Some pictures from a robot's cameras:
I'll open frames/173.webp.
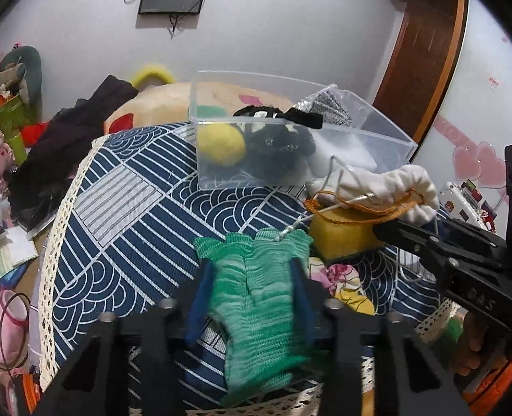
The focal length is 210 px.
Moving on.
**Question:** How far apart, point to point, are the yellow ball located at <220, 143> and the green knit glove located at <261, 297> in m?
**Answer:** 0.110

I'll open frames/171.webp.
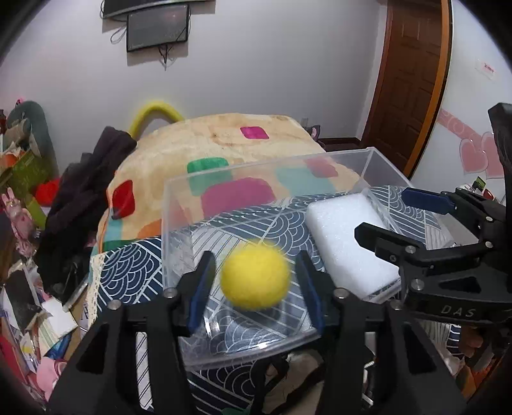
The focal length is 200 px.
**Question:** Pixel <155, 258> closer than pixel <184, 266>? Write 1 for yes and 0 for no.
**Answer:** 0

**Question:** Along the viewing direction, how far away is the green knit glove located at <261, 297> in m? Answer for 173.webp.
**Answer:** 0.103

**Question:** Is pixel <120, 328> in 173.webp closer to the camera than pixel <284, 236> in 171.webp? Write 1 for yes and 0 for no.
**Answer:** 1

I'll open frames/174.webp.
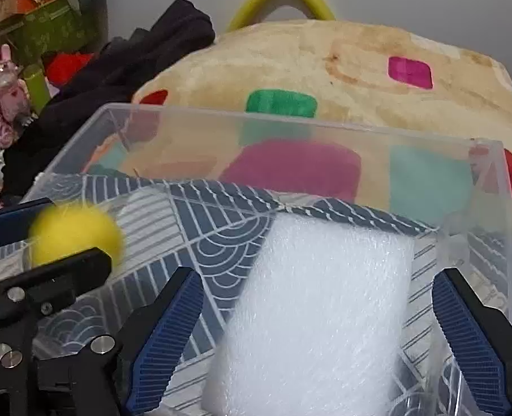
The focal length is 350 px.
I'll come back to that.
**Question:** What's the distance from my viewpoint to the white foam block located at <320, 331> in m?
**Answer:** 0.148

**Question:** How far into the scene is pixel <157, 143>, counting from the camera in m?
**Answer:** 0.238

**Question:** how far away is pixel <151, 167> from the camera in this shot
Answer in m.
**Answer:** 0.262

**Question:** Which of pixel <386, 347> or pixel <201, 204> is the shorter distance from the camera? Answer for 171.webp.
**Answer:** pixel <386, 347>

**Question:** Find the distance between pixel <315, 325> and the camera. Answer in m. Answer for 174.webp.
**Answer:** 0.150

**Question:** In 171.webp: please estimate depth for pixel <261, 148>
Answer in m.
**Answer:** 0.581

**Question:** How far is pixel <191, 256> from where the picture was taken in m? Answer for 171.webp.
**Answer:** 0.192

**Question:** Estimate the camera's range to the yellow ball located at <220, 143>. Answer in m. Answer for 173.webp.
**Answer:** 0.151

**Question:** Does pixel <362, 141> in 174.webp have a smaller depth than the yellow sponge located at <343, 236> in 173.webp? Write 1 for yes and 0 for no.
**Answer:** 0

